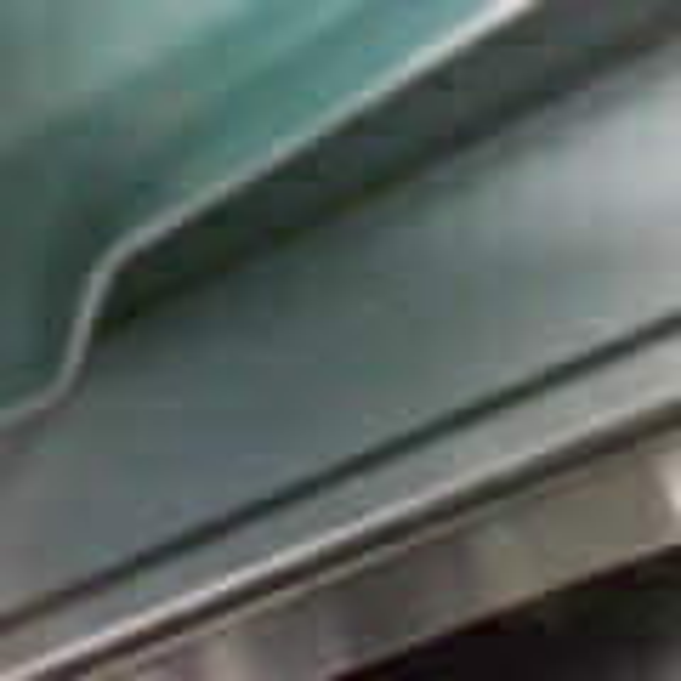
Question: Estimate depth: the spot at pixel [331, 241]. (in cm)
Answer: 12.2 cm

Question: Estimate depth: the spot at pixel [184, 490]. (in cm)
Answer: 11.9 cm

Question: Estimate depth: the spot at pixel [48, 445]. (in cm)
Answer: 13.0 cm

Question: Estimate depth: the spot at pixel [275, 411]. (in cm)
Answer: 11.7 cm

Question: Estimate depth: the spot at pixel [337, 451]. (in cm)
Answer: 11.2 cm

